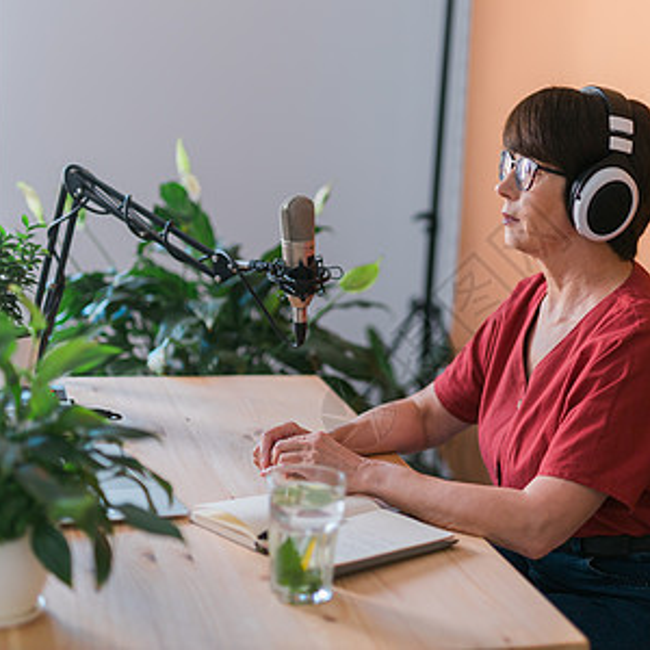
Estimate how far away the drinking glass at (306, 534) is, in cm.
112.5
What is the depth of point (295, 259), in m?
1.448
